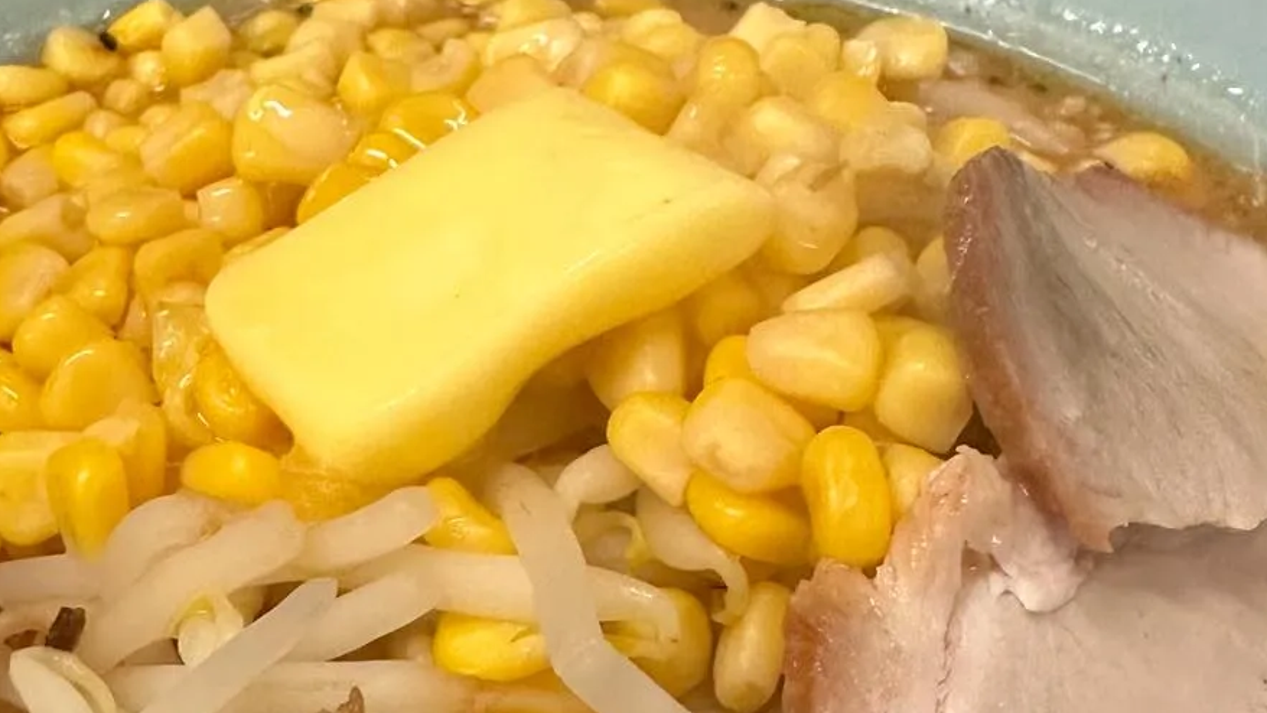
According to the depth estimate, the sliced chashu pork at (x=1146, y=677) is 208 mm from the camera.
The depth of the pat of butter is 207 mm.
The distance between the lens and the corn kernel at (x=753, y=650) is 205 mm.
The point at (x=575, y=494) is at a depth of 212 mm.
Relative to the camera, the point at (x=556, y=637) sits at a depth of 199 mm.
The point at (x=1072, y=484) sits 206 mm from the camera.
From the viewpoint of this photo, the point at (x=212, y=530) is 210 mm away.
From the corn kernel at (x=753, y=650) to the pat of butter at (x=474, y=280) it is 37 mm.
